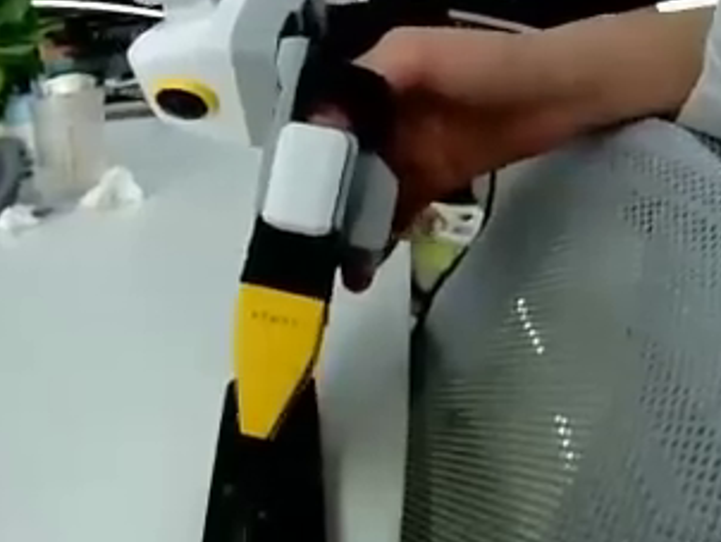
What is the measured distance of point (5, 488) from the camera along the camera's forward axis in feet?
0.46

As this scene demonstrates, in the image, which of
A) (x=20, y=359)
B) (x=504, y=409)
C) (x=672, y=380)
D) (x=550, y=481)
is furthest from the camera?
(x=20, y=359)

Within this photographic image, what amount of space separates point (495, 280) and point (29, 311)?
26.7cm

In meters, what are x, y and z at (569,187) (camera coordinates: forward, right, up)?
(0.213, 0.094, 0.042)

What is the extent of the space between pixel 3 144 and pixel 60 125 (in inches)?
3.62

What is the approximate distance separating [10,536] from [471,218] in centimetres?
102.1

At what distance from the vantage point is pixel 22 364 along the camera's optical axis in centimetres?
21.3

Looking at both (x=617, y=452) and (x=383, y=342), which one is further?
(x=383, y=342)

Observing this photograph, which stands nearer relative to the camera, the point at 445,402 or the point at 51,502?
the point at 51,502

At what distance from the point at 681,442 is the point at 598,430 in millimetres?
32

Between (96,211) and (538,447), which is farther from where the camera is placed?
(96,211)

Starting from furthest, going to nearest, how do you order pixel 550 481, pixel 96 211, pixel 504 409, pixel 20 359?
pixel 96 211 → pixel 20 359 → pixel 504 409 → pixel 550 481

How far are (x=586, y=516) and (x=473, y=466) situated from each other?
61mm

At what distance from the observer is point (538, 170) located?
24.3 cm

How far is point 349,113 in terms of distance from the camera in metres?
0.15

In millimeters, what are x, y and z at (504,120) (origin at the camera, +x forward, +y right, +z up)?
(202, 61, 66)

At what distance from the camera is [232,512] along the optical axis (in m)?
0.12

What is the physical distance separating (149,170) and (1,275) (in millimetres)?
339

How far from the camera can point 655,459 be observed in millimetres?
114

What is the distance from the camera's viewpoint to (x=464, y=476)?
18.1cm

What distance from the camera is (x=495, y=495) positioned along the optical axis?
160mm

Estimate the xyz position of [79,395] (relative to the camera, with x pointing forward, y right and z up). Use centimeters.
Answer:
(19.5, -12.5, -5.1)

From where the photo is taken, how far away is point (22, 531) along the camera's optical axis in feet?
0.41
